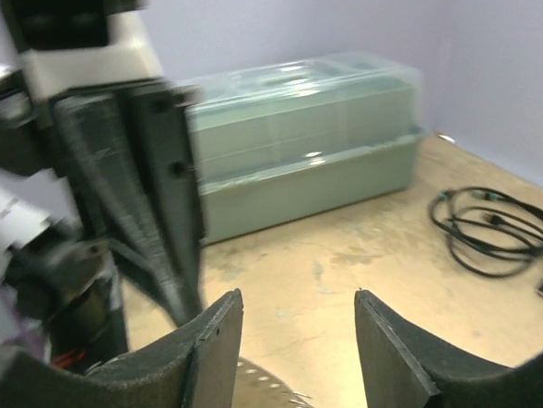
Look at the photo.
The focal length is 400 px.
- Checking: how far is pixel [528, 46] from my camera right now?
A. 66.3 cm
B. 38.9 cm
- A
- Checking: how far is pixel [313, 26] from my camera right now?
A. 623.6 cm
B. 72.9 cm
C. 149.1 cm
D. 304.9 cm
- B
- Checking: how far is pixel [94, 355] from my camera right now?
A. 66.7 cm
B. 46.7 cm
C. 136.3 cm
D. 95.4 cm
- B
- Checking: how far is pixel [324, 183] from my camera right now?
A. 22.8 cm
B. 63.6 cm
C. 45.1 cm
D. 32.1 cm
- B
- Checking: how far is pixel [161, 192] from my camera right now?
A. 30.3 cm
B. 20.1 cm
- B
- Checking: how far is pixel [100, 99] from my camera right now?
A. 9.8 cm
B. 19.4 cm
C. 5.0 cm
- B
